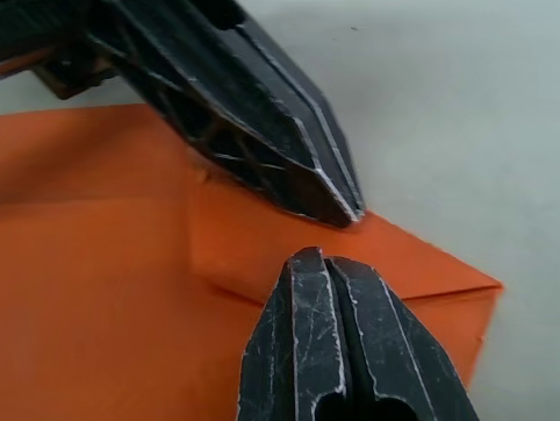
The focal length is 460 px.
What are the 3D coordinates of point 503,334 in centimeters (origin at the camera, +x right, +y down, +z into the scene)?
(5.3, 2.9, 10.5)

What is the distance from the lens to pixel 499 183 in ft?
0.46

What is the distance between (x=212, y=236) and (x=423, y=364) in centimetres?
6.4

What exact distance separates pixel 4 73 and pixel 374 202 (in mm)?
98

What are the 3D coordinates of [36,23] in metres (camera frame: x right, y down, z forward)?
(-0.055, -0.042, 0.103)

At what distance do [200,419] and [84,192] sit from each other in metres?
0.07

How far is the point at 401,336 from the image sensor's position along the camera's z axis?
0.217 ft

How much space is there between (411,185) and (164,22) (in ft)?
0.27

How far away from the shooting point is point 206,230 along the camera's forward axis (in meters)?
0.11

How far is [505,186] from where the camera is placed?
14.0 centimetres

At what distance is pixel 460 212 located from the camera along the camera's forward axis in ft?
0.43

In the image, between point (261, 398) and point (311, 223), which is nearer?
point (261, 398)

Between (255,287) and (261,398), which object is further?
(255,287)

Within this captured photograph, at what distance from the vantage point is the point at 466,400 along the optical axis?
0.06 meters

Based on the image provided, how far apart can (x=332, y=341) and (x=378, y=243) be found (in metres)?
0.06

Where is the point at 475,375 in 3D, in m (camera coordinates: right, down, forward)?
(0.043, 0.036, 0.098)

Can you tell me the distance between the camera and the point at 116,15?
10.3 centimetres

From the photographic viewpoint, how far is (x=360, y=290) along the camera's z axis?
0.07 m

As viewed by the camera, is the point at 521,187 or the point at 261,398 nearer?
the point at 261,398

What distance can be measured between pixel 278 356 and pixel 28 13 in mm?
94

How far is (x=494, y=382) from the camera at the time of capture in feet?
0.32
